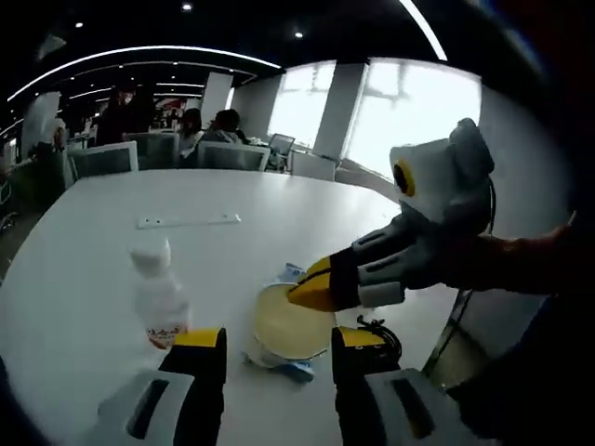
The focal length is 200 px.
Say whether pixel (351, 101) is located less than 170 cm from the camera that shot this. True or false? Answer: False
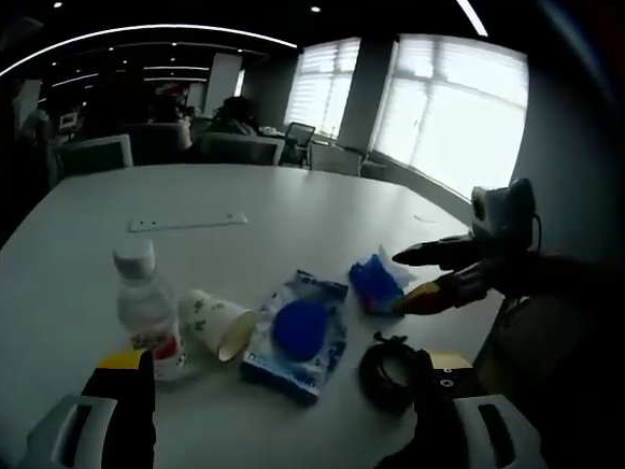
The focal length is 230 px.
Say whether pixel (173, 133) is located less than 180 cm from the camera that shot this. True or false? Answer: True
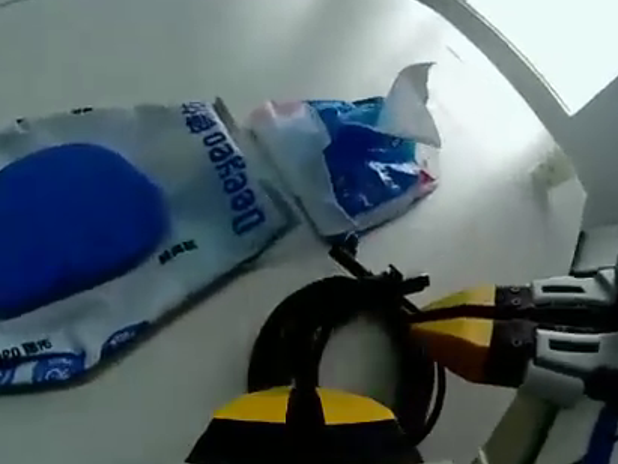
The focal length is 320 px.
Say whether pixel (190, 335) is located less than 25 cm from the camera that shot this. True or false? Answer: True
